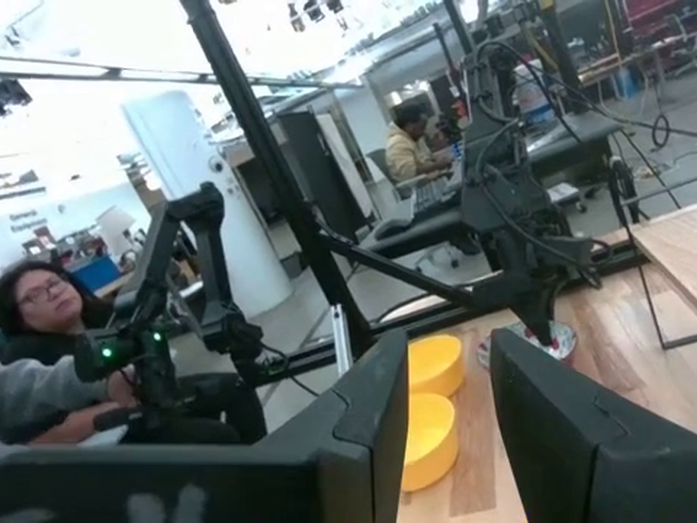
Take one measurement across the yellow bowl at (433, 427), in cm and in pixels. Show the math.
True span ~ 10.0 cm
Edge pixels: (427, 486), (437, 395)
Span in pixels = sqrt((437 - 427)**2 + (486 - 395)**2) = 92 px
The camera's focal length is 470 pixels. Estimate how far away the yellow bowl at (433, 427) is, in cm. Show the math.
Depth = focal length * true span / span in pixels = 470 * 10.0 / 92 = 51.1 cm
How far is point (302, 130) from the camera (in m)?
4.532
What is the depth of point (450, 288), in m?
0.814
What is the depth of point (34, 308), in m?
1.347
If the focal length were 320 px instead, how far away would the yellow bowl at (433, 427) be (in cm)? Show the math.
Depth = focal length * true span / span in pixels = 320 * 10.0 / 92 = 34.8 cm
